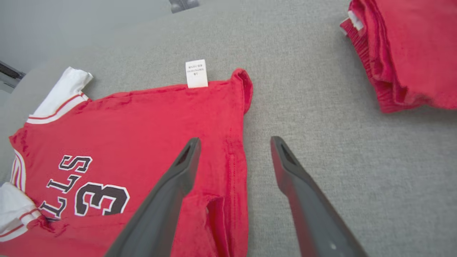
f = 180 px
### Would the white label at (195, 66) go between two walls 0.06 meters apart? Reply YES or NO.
YES

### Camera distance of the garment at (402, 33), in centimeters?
about 13.7 centimeters

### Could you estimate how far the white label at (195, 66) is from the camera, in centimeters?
about 22.5 centimeters

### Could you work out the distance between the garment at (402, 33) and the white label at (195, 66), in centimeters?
about 20.4 centimeters

